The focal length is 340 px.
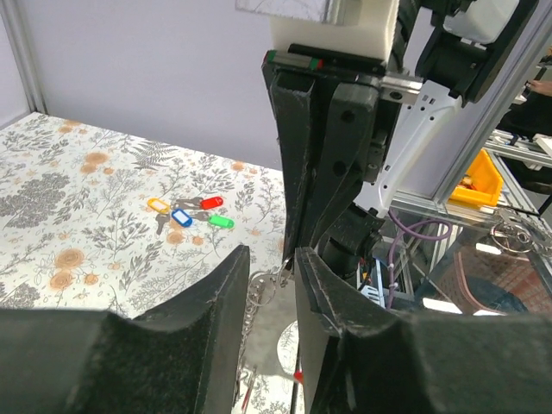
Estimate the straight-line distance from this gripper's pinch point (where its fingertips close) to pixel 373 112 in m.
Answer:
0.08

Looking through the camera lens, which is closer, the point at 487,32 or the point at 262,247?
the point at 487,32

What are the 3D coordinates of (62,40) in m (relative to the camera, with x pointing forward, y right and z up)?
(0.741, -0.482, 0.381)

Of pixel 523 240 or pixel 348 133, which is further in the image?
pixel 523 240

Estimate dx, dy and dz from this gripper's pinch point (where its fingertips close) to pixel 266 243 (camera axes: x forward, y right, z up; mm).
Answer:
(466, -18, -40)

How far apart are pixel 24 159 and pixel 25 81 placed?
0.853 ft

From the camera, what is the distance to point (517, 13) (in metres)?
0.38

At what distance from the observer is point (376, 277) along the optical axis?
1.983ft

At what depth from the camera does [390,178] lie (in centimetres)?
49.0

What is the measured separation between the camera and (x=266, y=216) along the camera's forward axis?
67.1 cm

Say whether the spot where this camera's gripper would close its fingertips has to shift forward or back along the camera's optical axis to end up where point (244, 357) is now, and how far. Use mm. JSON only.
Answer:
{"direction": "forward", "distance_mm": 301}

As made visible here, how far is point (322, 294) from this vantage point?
0.292 feet

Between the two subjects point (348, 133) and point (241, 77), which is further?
point (241, 77)

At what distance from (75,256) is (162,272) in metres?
0.14

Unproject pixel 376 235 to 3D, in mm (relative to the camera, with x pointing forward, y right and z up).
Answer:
(502, 147, -35)

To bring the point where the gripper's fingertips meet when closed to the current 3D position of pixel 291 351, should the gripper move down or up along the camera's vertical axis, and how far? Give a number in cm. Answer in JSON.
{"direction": "down", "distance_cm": 17.7}

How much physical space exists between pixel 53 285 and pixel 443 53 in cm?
62.2

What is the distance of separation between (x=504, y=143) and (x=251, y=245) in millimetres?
1077

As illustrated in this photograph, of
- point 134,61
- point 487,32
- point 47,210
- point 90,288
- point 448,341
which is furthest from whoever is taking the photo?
point 134,61

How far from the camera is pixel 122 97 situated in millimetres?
802

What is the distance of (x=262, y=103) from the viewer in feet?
2.50

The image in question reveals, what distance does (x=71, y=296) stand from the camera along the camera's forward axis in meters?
0.47

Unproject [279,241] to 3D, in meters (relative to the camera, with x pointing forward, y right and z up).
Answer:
(0.624, 0.004, -0.056)

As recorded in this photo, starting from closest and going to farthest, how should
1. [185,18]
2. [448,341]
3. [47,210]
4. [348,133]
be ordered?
[448,341]
[348,133]
[47,210]
[185,18]

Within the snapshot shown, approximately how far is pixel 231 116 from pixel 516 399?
0.81 meters

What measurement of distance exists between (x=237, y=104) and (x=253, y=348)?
1.771 feet

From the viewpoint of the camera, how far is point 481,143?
723 mm
